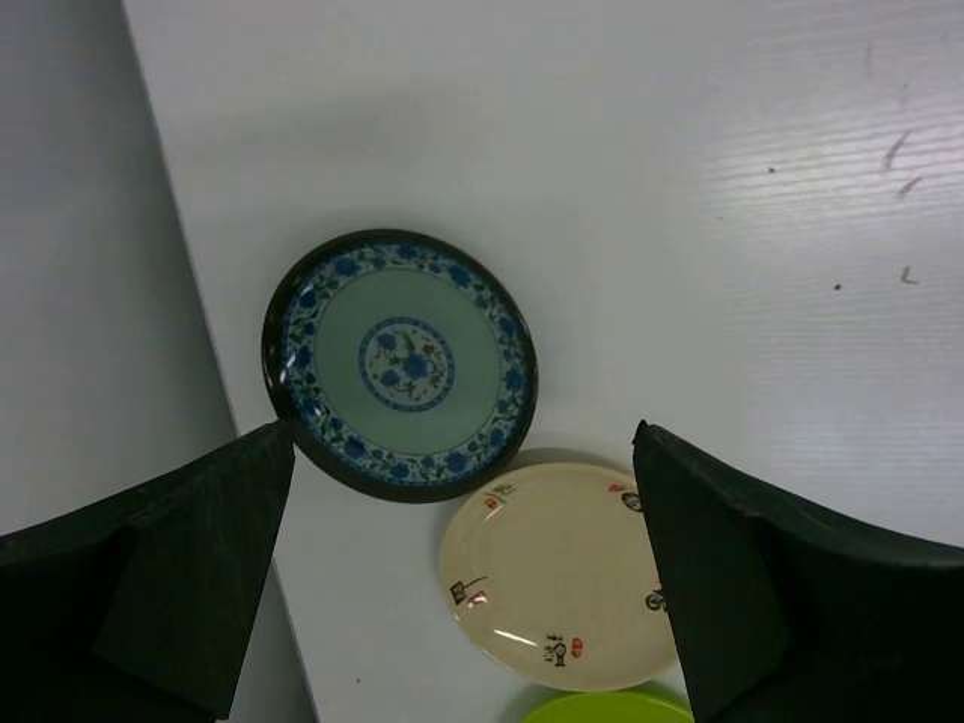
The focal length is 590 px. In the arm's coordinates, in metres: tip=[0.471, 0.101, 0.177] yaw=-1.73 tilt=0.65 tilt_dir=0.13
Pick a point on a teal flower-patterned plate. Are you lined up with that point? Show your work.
Teal flower-patterned plate: at (399, 354)
Where the gripper would land if lowered vertically: (541, 321)
Error right in the image: about -0.076 m
Error up in the image: about -0.019 m
Image right, in the arm's axes = (cos(yaw), sin(yaw)) = (cos(-1.73), sin(-1.73)) = (-0.159, -0.987)
Image up, in the arm's axes = (-sin(yaw), cos(yaw)) = (0.987, -0.159)
Move = error right * image right + error up * image up = -0.076 * (-0.159, -0.987) + (-0.019) * (0.987, -0.159) = (-0.007, 0.078) m
Target = tip + move = (0.471, 0.101) + (-0.007, 0.078) = (0.464, 0.179) m
Length of the move = sqrt((-0.007)^2 + 0.078^2) = 0.078 m
Lined up (within 0.02 m)? 0.078 >= 0.02, so no
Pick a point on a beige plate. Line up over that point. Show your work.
Beige plate: at (550, 580)
Where the gripper would land if lowered vertically: (541, 321)
Error right in the image: about 0.006 m
Error up in the image: about -0.156 m
Image right, in the arm's axes = (cos(yaw), sin(yaw)) = (cos(-1.73), sin(-1.73)) = (-0.159, -0.987)
Image up, in the arm's axes = (-sin(yaw), cos(yaw)) = (0.987, -0.159)
Move = error right * image right + error up * image up = 0.006 * (-0.159, -0.987) + (-0.156) * (0.987, -0.159) = (-0.155, 0.019) m
Target = tip + move = (0.471, 0.101) + (-0.155, 0.019) = (0.316, 0.120) m
Length of the move = sqrt((-0.155)^2 + 0.019^2) = 0.156 m
Lined up before the move (within 0.02 m)? 0.156 >= 0.02, so no
